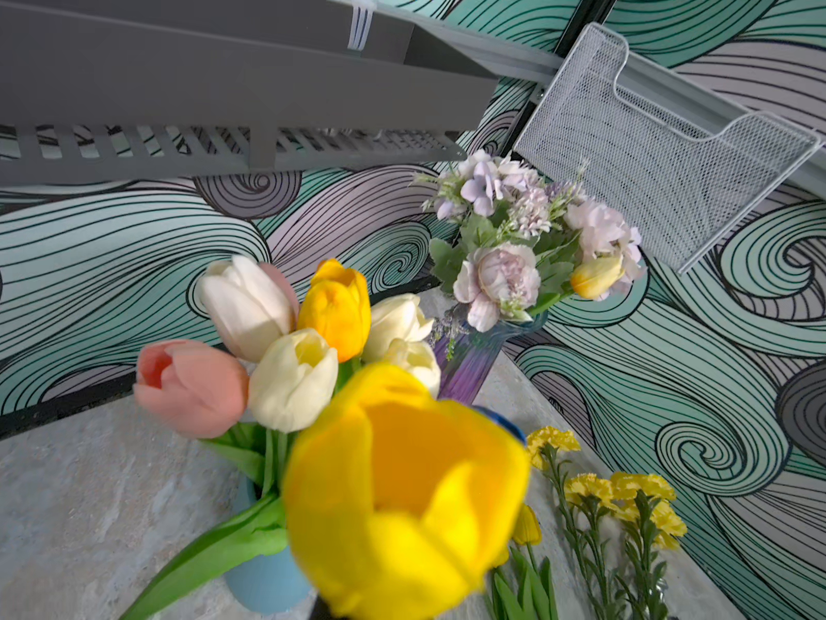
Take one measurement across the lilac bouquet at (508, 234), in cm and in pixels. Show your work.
Actual size ≈ 18.2 cm
Endpoints: (432, 257), (606, 205)
Size in the image = √((606 − 432)² + (257 − 205)²) = 182 px
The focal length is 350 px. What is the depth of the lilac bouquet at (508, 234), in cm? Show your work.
Depth = focal length × actual size / size in the image = 350 × 18.2 / 182 = 35.0 cm
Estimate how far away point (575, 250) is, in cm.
35.5
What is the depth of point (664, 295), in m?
0.50
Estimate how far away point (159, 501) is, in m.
0.37
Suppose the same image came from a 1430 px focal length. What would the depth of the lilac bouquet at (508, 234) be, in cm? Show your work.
Depth = focal length × actual size / size in the image = 1430 × 18.2 / 182 = 143.0 cm
